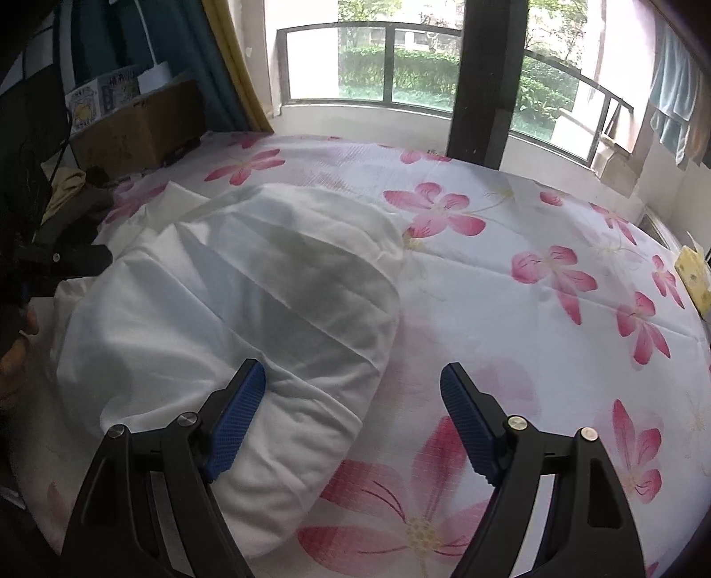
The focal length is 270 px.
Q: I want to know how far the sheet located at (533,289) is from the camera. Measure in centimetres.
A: about 17.9 cm
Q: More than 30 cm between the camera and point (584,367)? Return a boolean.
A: false
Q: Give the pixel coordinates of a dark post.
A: (485,80)
